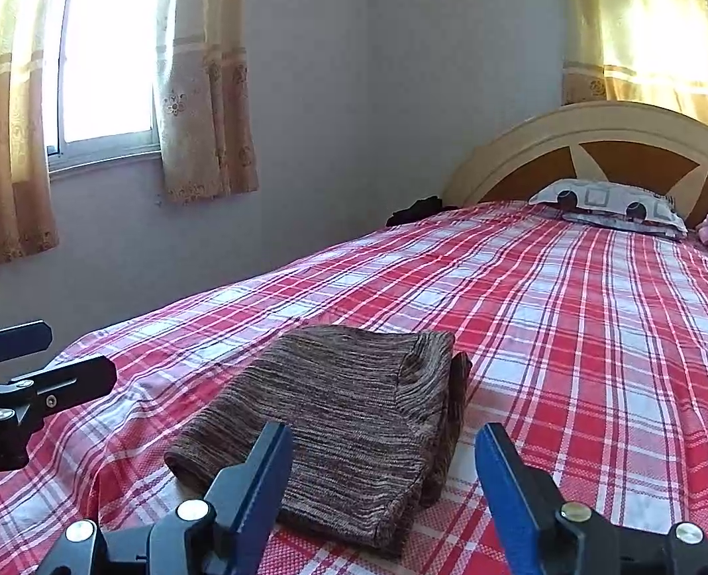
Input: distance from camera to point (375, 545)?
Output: roughly 211 mm
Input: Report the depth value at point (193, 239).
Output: roughly 1467 mm
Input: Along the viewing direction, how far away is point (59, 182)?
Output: roughly 1021 mm
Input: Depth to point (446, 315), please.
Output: roughly 580 mm
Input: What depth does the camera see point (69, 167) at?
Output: roughly 1044 mm
